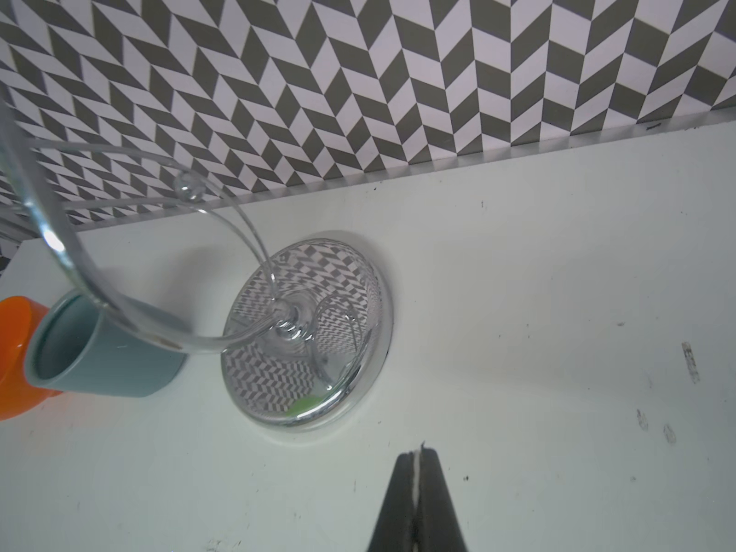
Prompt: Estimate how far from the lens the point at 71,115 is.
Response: The point at 71,115 sits about 34.1 cm away.

